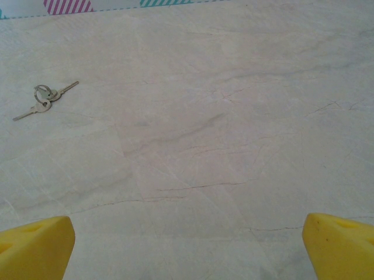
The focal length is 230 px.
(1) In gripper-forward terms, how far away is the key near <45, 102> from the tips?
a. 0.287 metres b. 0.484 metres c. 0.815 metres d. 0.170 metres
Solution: d. 0.170 metres
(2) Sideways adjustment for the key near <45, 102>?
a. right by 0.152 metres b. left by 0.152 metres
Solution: b. left by 0.152 metres
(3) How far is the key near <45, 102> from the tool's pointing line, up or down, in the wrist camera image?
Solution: Up by 0.001 metres.
